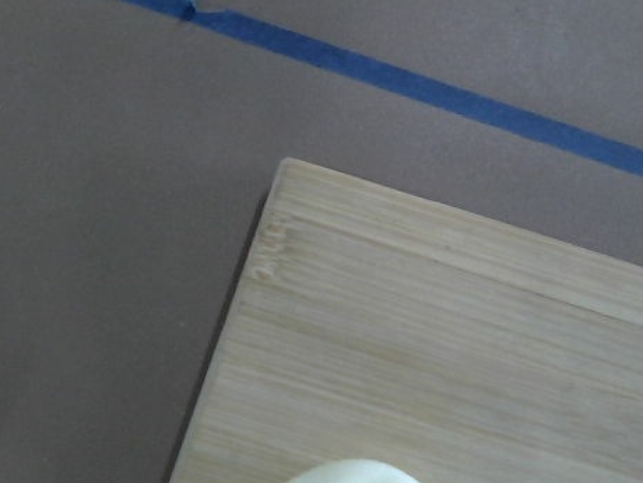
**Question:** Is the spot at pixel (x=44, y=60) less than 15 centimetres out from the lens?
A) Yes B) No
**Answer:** B)

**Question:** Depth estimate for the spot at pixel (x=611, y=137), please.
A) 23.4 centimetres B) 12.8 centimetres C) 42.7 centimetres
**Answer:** A)

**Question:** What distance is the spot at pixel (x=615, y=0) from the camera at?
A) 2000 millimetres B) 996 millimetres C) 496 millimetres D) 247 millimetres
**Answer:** D)

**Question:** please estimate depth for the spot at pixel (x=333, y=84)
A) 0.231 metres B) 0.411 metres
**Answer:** A)

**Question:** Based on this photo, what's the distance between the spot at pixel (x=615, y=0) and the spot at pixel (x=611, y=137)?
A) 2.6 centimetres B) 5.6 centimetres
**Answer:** B)

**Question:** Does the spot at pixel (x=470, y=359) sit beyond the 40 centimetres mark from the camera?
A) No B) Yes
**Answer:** A)

